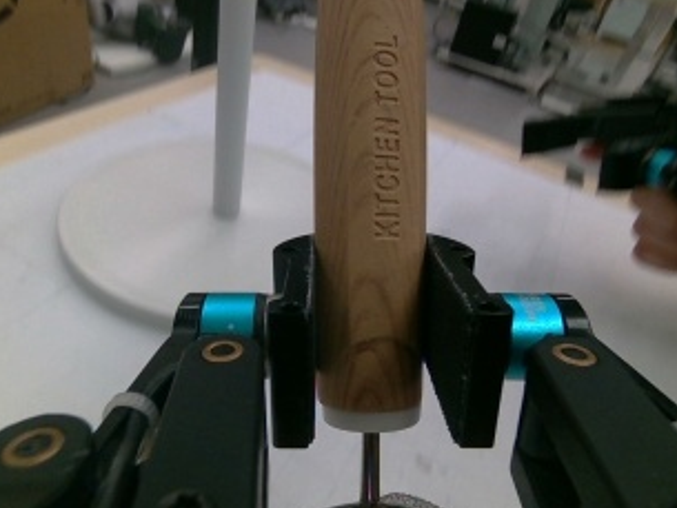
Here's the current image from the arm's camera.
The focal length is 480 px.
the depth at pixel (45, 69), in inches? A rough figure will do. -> 63 inches
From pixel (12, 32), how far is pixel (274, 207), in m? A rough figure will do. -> 1.58 metres
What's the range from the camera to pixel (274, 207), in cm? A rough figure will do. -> 35 centimetres
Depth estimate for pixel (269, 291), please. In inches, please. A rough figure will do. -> 11 inches
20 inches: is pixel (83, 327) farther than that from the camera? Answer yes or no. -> no
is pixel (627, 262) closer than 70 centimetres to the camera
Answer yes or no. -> yes
